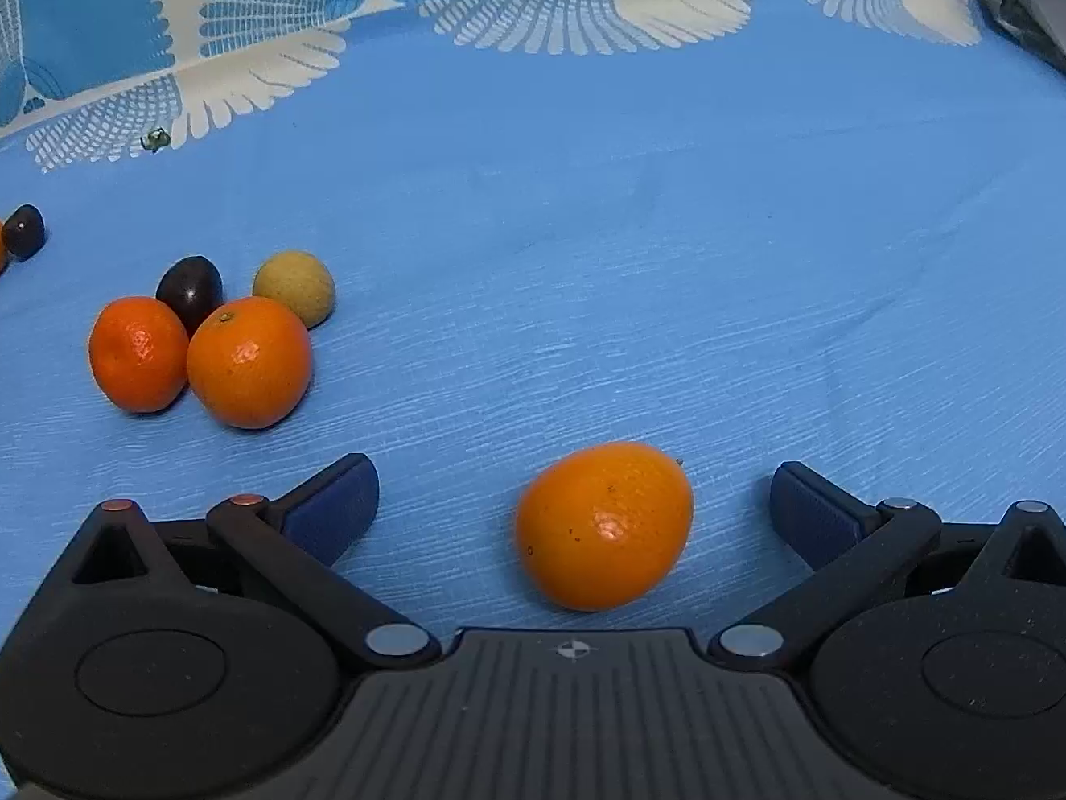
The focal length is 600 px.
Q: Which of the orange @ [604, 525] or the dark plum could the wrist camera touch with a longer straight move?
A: The dark plum.
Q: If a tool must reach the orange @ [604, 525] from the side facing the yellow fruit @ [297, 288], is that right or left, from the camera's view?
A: Left.
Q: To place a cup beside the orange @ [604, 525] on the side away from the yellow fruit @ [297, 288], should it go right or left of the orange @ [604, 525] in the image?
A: Right.
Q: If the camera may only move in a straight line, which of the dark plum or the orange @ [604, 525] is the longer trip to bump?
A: The dark plum.
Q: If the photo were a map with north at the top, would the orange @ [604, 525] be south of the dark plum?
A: Yes.
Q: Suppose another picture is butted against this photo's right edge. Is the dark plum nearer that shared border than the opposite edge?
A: No.
